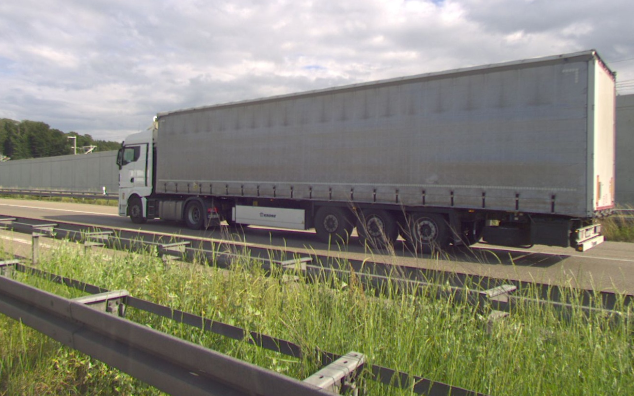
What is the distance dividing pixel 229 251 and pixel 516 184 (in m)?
6.12

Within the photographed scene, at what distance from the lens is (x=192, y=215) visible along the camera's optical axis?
16268 millimetres

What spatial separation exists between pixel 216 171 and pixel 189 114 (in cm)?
268

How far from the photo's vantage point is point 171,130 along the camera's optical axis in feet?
55.5

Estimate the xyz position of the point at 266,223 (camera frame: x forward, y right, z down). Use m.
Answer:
(14.99, -1.58, 0.76)

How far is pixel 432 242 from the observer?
515 inches

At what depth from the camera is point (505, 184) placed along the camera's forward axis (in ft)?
32.5

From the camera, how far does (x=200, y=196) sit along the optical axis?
15723 mm

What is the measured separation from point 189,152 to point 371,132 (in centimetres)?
728

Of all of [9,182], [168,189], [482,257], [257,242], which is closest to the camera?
[482,257]

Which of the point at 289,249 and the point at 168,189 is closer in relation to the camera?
the point at 289,249

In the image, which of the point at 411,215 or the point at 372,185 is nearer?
the point at 411,215

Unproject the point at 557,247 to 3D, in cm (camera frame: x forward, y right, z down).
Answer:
(1127, 533, 105)

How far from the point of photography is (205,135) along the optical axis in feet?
50.5

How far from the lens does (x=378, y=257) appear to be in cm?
1081

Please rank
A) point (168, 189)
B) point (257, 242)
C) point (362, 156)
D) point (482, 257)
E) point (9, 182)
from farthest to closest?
point (9, 182), point (168, 189), point (257, 242), point (362, 156), point (482, 257)

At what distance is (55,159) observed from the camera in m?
51.2

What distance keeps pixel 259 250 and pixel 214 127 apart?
551 cm

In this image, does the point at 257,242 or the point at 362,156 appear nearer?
the point at 362,156

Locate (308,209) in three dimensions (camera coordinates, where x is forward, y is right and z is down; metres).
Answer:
(13.62, -0.28, 0.29)

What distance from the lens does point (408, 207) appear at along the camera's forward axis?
13.1 ft

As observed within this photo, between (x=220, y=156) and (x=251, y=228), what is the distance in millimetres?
2544

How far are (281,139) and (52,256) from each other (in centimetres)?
646
